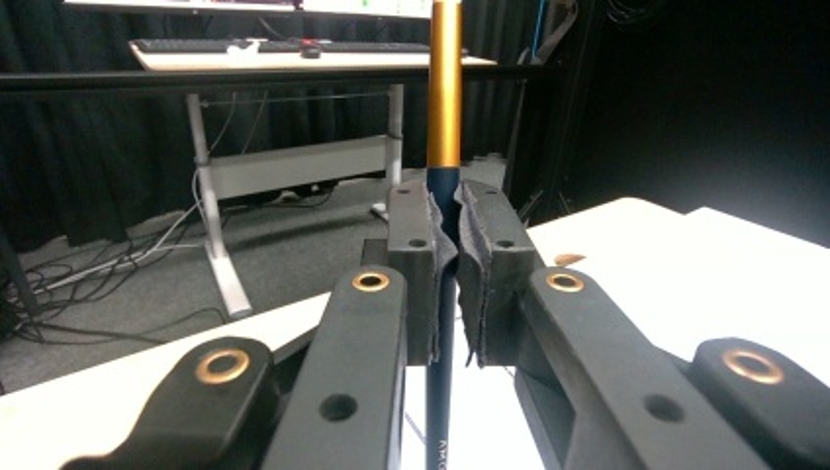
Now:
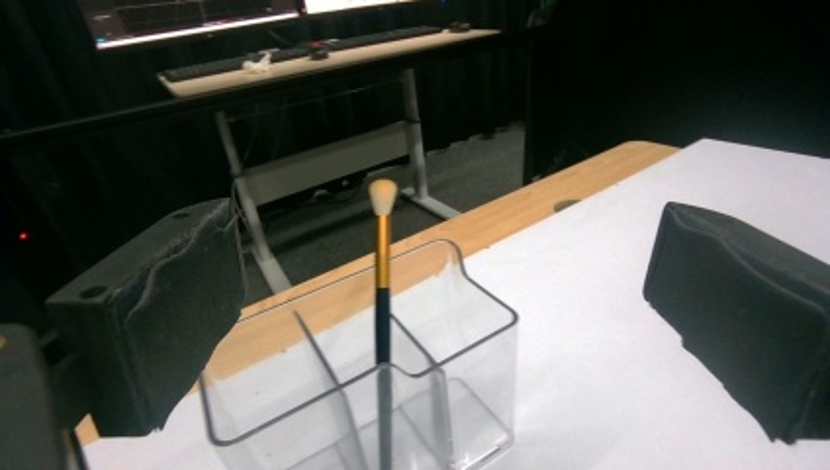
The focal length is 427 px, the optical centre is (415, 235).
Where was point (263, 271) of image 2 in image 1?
[214, 269]
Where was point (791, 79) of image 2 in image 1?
[769, 158]
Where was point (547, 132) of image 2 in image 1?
[528, 169]
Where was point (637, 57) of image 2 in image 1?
[625, 112]
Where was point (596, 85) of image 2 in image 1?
[582, 131]
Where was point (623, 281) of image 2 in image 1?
hidden
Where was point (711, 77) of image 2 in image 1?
[694, 143]
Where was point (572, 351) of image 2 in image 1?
hidden
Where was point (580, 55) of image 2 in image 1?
[571, 100]
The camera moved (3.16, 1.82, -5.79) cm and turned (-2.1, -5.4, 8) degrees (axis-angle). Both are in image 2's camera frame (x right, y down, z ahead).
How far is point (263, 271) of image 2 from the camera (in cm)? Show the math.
Match in image 1: (214, 269)
Lens distortion: small
Without the rotation = (214, 269) rotated by (2.1, 5.4, -8) degrees = (267, 276)
Shift in y = 276 − 271 = 5 px, too small to triangulate
Estimated depth ≈ 162.3 cm
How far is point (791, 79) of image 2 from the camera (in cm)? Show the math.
Match in image 1: (769, 158)
Lens distortion: small
Without the rotation = (769, 158) rotated by (2.1, 5.4, -8) degrees = (830, 78)
Shift in x = 830 − 791 = 39 px
Pixels from centre = 830 − 415 = 415 px
Depth = (focal length × move right − pixels from centre × move ahead) / shift = (427 × 3.16 − 415 × (-5.79)) / 39 = (1349.32 − (-2402.85)) / 39 = 3752.17 / 39 = 96.2 cm
